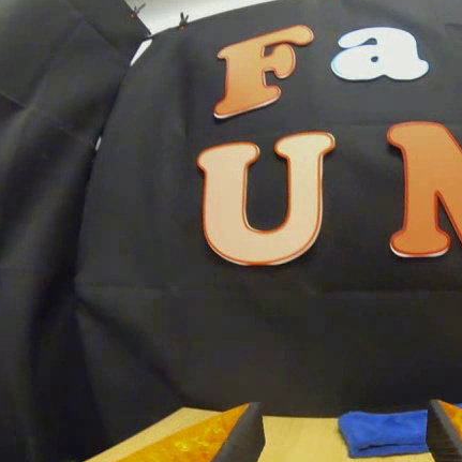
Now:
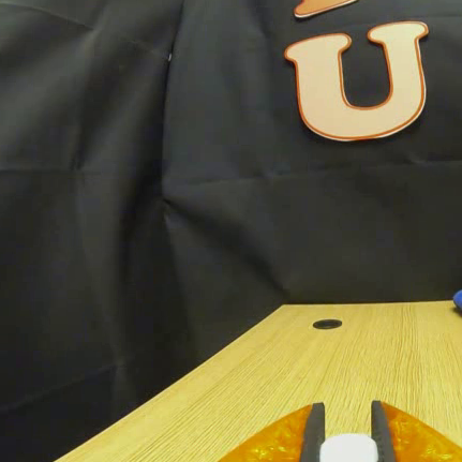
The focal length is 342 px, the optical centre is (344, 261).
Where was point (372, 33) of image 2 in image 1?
[279, 145]
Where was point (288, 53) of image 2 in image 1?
[200, 159]
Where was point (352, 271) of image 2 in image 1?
[242, 385]
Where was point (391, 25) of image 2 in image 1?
[300, 136]
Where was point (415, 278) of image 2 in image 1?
[301, 396]
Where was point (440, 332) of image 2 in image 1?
[313, 454]
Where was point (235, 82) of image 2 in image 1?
[151, 185]
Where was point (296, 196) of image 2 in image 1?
[193, 310]
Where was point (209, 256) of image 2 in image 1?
[113, 355]
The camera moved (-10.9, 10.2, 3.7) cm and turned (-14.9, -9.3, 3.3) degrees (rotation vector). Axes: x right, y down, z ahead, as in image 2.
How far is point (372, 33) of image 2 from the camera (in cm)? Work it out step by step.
Same point in image 1: (279, 145)
Lens distortion: too large to triangulate
Depth by eye ≈ 57.7 cm
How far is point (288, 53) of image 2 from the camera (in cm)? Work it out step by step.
Same point in image 1: (200, 159)
Lens distortion: too large to triangulate
Depth by eye ≈ 63.0 cm
